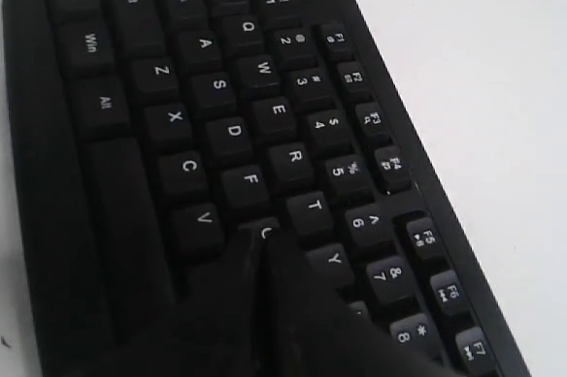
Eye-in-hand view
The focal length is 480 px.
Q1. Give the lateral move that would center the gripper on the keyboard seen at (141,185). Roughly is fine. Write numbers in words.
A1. Left by four centimetres.

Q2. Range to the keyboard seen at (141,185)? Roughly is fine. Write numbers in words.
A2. Fifteen centimetres.

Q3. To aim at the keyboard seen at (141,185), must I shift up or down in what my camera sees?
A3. Up.

